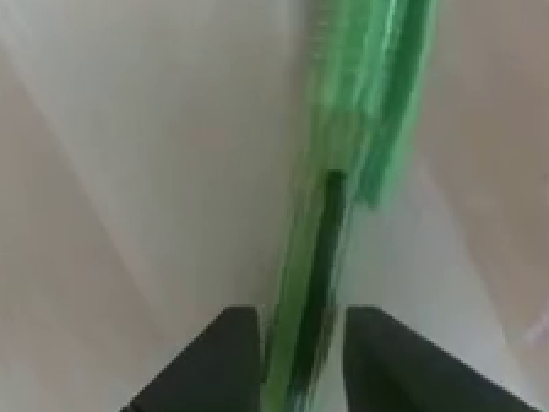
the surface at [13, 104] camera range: 10.5 cm
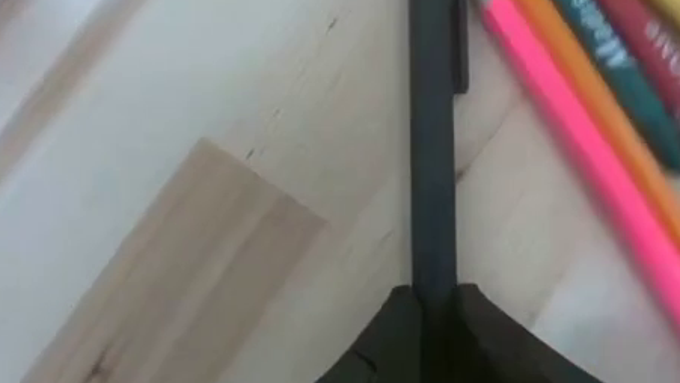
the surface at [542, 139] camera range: 9.0 cm
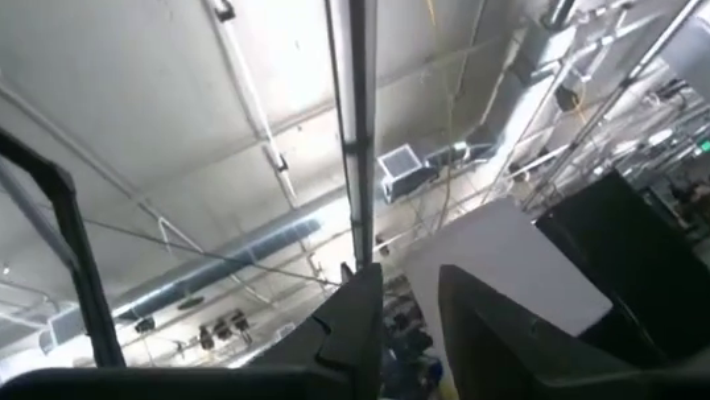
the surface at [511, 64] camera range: 403.3 cm
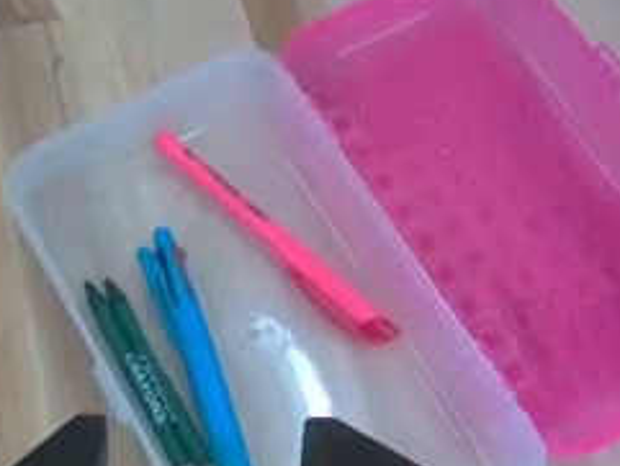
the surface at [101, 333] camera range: 34.5 cm
